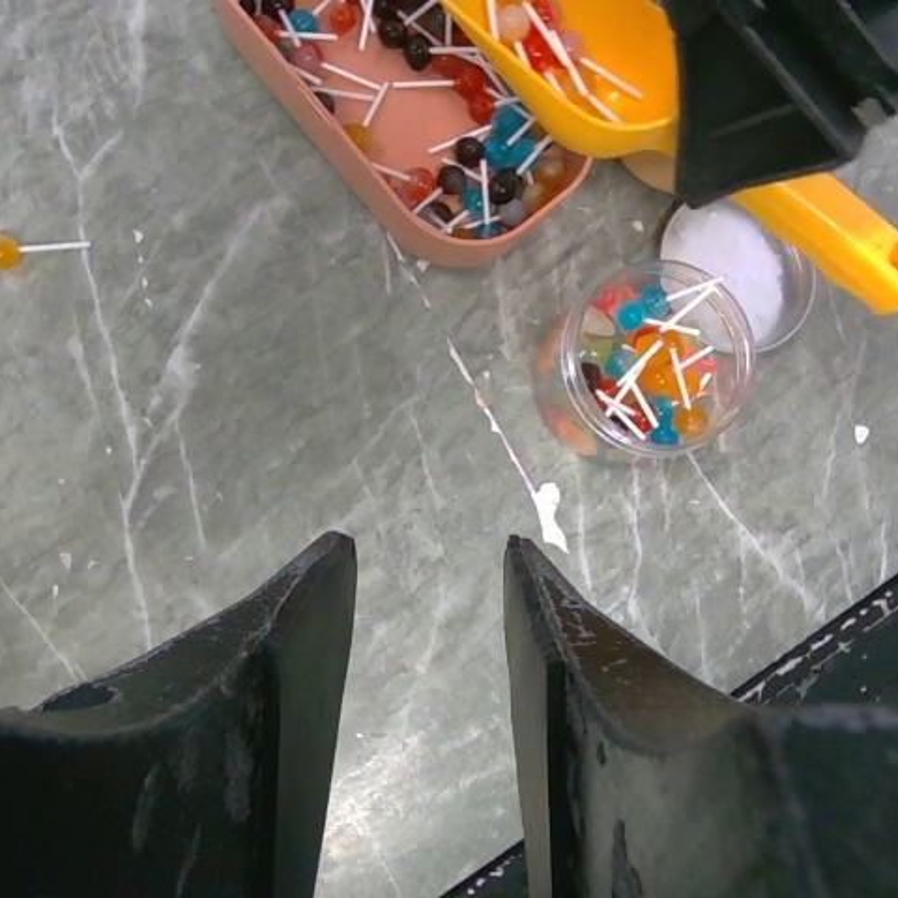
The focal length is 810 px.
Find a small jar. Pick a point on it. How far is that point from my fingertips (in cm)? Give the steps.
Where the fingertips would meet: pixel (426, 549), depth ≈ 14.9 cm
Small jar: pixel (651, 332), depth ≈ 35.0 cm
Forward = object depth - fingertip depth = 35.0 - 14.9 = 20.1 cm
Right of the fingertips ≈ 8.9 cm
Down from the fingertips ≈ -7.0 cm
Distance = sqrt(forward^2 + right^2 + down^2) = sqrt(20.1^2 + 8.9^2 + (-7.0)^2) = 23.1 cm
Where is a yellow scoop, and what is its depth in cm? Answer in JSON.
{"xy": [811, 210], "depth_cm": 28.7}
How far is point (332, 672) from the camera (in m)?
0.127
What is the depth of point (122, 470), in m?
0.347
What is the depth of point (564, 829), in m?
0.072
